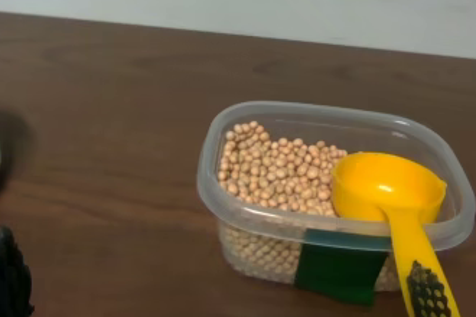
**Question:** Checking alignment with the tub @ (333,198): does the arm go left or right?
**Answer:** Going by the photo, right.

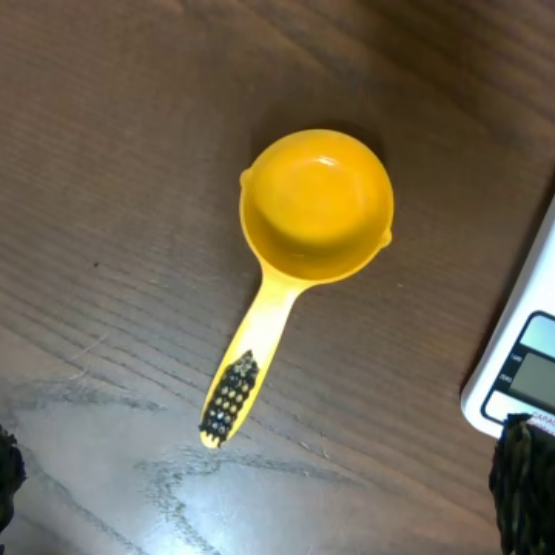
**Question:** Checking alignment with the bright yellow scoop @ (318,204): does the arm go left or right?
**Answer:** Going by the photo, right.

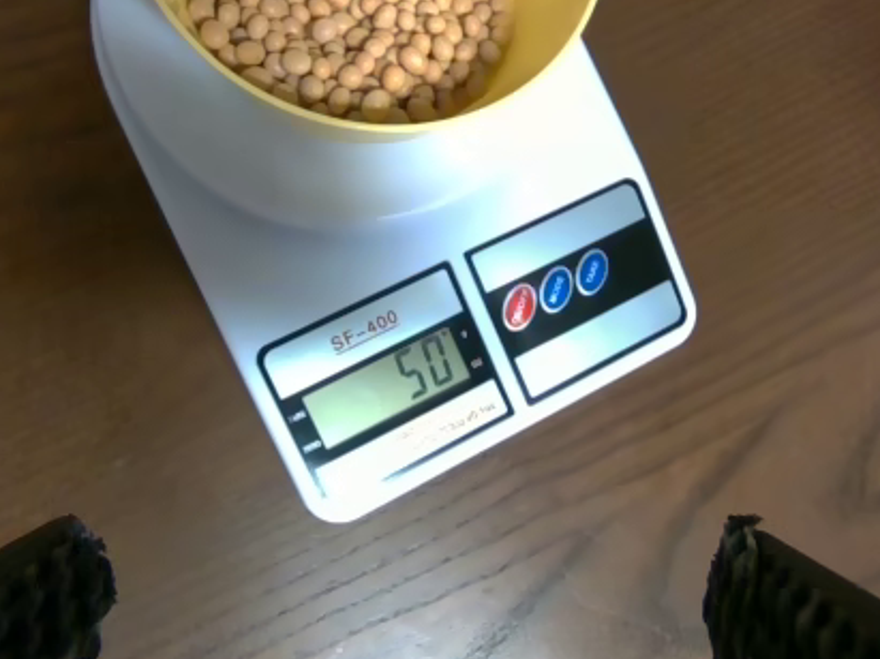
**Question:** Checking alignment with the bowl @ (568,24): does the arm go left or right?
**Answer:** Going by the photo, right.

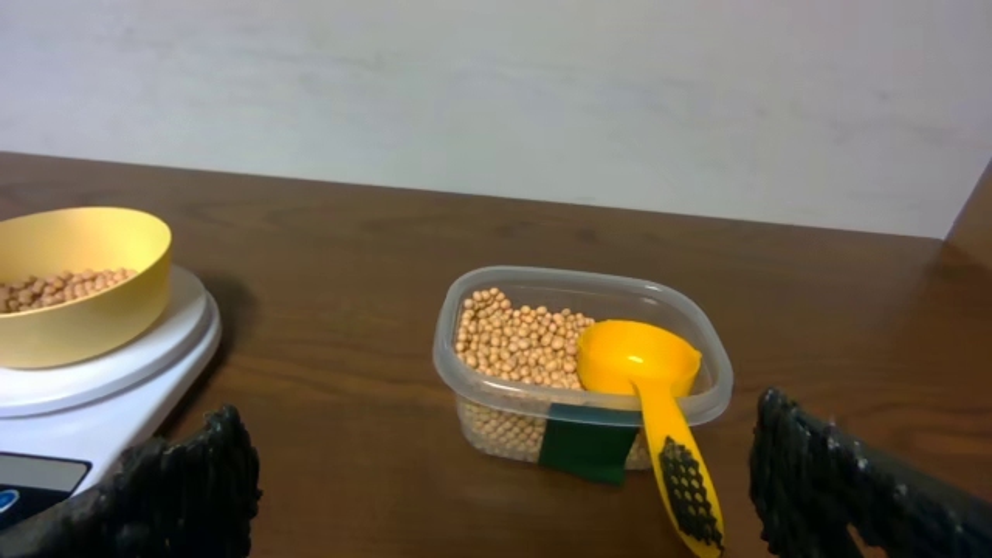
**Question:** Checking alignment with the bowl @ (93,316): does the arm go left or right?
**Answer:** Going by the photo, left.

